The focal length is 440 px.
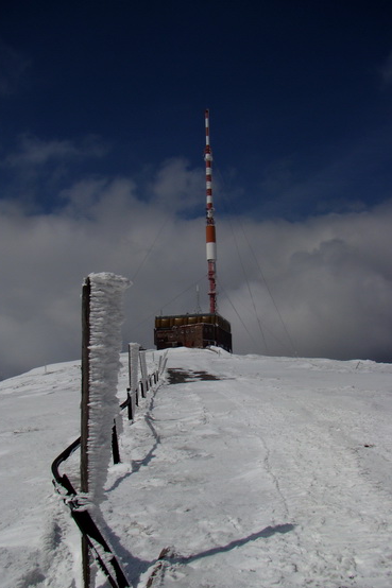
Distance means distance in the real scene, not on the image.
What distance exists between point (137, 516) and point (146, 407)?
6.83 meters

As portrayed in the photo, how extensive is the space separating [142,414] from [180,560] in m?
6.61

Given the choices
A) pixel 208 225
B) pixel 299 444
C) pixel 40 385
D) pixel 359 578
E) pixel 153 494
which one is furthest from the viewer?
pixel 208 225

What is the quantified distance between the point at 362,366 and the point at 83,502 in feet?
83.3

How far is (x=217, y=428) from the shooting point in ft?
27.2

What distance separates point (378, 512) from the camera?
417 cm

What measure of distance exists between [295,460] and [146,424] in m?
3.74

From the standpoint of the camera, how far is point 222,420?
9.02 metres

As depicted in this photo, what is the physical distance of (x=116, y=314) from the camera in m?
3.38

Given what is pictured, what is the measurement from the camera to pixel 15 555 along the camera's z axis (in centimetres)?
357

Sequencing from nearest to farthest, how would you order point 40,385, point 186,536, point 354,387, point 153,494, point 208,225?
point 186,536 → point 153,494 → point 354,387 → point 40,385 → point 208,225

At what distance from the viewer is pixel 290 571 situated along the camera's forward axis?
3201mm

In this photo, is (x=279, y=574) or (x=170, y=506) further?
(x=170, y=506)

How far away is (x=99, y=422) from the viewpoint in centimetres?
315

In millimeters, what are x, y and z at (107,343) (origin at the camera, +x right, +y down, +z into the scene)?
(-662, 374, 3274)

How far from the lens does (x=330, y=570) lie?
126 inches

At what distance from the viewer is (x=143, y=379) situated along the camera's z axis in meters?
12.9

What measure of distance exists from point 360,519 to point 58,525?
9.22 ft

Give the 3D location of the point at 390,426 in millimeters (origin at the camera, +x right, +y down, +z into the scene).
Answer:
(3652, 2494, 8186)

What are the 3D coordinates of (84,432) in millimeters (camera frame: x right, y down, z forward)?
(-799, 996, 3127)

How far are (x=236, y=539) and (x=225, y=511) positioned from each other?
0.63 meters

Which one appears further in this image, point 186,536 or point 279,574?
point 186,536

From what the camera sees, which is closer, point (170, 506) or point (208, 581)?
point (208, 581)
